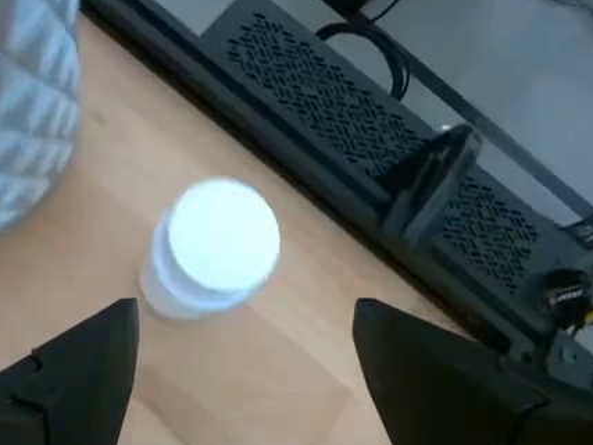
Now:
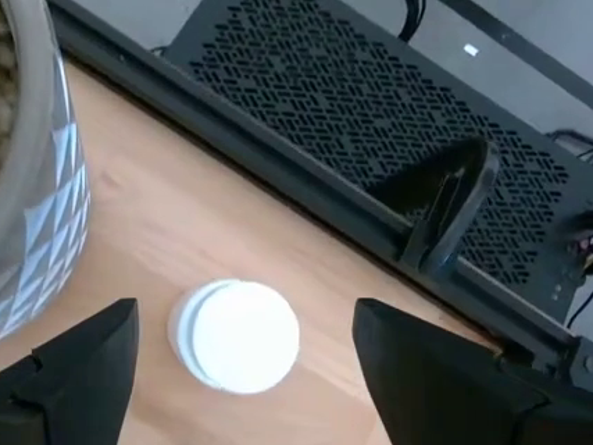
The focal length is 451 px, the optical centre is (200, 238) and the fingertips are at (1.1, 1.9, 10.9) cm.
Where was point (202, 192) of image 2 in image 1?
[192, 144]
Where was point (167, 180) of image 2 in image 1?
[159, 127]
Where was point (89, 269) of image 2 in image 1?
[67, 201]
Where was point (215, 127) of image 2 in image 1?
[220, 85]
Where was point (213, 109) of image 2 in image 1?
[223, 71]
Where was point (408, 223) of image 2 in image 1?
[391, 195]
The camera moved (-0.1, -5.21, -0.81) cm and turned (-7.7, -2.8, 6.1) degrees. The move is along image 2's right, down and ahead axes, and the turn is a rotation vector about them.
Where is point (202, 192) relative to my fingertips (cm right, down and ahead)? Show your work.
In image 1: (192, 144)
Lens distortion: small
Without the rotation = (192, 144) rotated by (7.7, 2.8, -6.1) degrees = (201, 79)
Shift in y = 79 − 192 = -113 px
Pixels from centre = 79 − 238 = -159 px
Depth = (focal length × move down − pixels from centre × move ahead) / shift = (451 × (-5.21) − (-159) × (-0.81)) / (-113) = (-2349.71 − 128.79) / (-113) = -2478.5 / (-113) = 21.9 cm
Right of the camera = (x − centre x) × depth / focal length = (202 − 200) × 21.9 / 451 = 0.1 cm
Down from the camera = (y − centre y) × depth / focal length = (192 − 238) × 21.9 / 451 = -2.2 cm
From the fingertips = (right, down, depth) − fingertips = (0.1, -2.2, 21.9) − (1.1, 1.9, 10.9) = (-1.0, -4.1, 11.0) cm
If I closed now, would that point be between the fingertips? no
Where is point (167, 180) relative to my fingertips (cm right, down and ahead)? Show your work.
In image 1: (159, 127)
Lens distortion: small
Without the rotation = (159, 127) rotated by (7.7, 2.8, -6.1) degrees = (165, 65)
Shift in y = 65 − 180 = -115 px
Pixels from centre = 65 − 238 = -173 px
Depth = (focal length × move down − pixels from centre × move ahead) / shift = (451 × (-5.21) − (-173) × (-0.81)) / (-115) = (-2349.71 − 140.13) / (-115) = -2489.84 / (-115) = 21.7 cm
Right of the camera = (x − centre x) × depth / focal length = (167 − 200) × 21.7 / 451 = -1.6 cm
Down from the camera = (y − centre y) × depth / focal length = (180 − 238) × 21.7 / 451 = -2.8 cm
From the fingertips = (right, down, depth) − fingertips = (-1.6, -2.8, 21.7) − (1.1, 1.9, 10.9) = (-2.7, -4.7, 10.8) cm
If I closed now, would that point be between the fingertips? no
